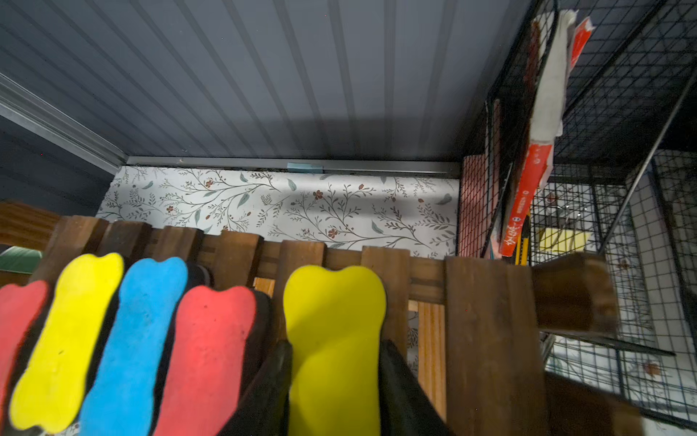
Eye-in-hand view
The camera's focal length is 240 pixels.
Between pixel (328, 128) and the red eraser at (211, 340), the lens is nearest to the red eraser at (211, 340).
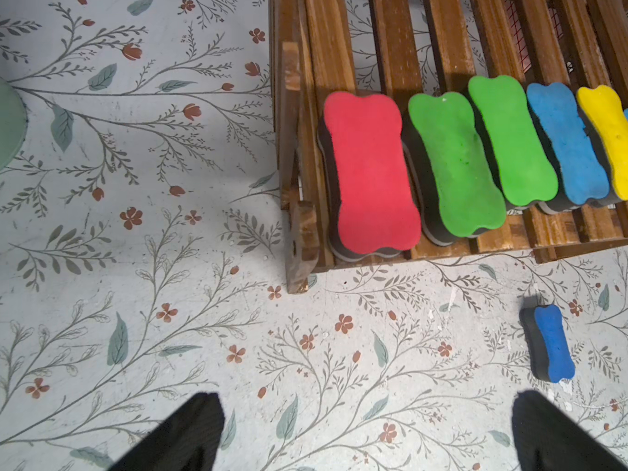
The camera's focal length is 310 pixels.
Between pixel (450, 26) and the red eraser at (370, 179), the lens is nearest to the red eraser at (370, 179).
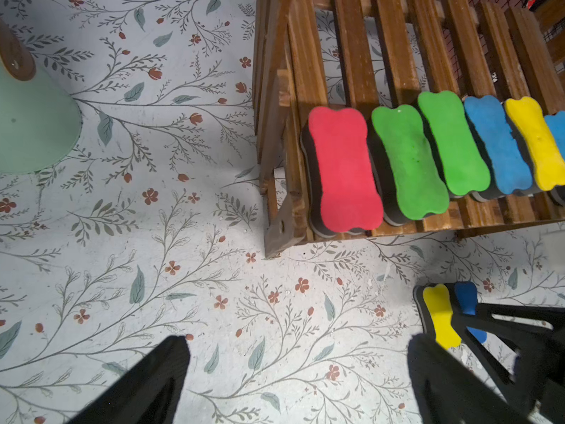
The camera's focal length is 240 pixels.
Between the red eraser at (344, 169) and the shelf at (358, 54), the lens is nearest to the red eraser.
